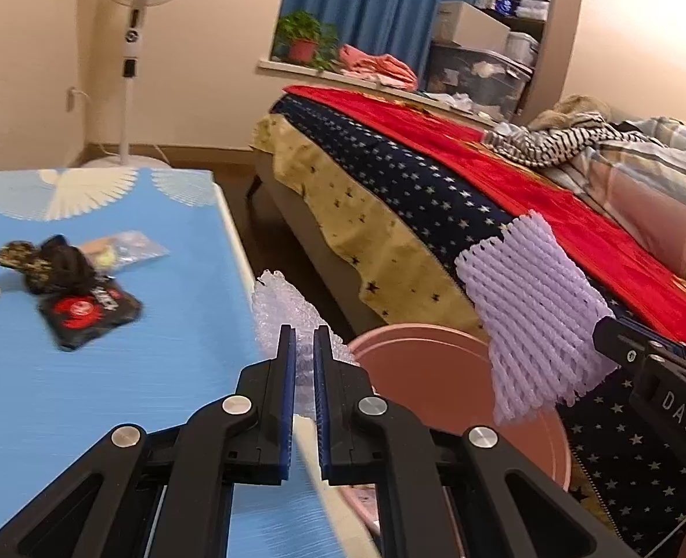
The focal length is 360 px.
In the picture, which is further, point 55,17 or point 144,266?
point 55,17

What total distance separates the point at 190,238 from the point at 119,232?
3.31 inches

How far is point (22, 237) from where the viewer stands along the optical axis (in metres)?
0.290

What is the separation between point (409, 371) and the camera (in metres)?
0.380

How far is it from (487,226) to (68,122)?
4.320 feet

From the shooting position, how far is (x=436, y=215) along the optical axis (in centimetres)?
45.8

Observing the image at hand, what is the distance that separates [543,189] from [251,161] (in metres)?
1.374

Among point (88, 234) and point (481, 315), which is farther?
point (88, 234)

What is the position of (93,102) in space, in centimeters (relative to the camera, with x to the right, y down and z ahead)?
(-102.5, -71.8, 107.9)

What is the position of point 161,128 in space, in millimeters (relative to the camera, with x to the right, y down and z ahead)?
(-776, -642, 1301)

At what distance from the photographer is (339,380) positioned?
3.69 inches

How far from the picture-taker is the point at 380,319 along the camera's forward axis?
1.863 ft

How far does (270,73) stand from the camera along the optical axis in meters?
1.376

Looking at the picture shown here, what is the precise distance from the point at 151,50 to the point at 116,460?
1.564m

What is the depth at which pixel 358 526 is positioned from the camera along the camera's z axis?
186mm

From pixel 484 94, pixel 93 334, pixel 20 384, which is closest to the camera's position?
pixel 20 384

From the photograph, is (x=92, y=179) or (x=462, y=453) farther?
(x=92, y=179)

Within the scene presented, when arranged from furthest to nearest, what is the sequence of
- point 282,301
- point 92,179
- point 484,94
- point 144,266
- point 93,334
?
point 484,94 > point 92,179 > point 144,266 > point 93,334 > point 282,301

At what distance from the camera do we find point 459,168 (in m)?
0.467

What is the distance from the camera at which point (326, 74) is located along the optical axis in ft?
4.813

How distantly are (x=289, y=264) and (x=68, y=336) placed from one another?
2.757ft

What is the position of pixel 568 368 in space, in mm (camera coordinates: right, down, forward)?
(123, 51, 163)

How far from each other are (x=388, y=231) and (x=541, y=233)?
31.9 cm
